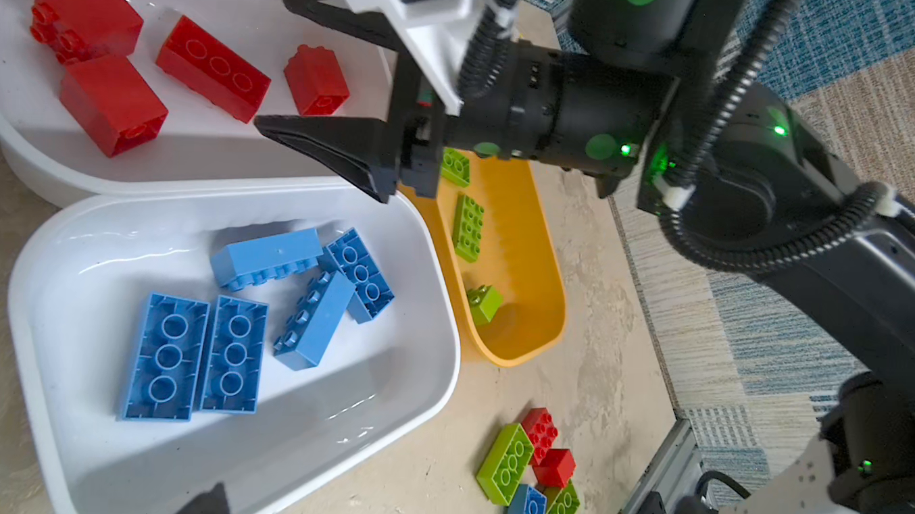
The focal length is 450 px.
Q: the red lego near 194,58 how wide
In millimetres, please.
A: Approx. 37 mm
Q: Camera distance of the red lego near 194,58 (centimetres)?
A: Approx. 29.9 cm
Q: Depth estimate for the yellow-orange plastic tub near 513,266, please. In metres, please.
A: Approx. 0.511 m
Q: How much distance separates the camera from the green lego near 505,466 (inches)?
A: Approx. 16.8 in
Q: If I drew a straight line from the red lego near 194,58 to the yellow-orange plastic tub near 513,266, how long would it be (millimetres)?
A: Approx. 345 mm
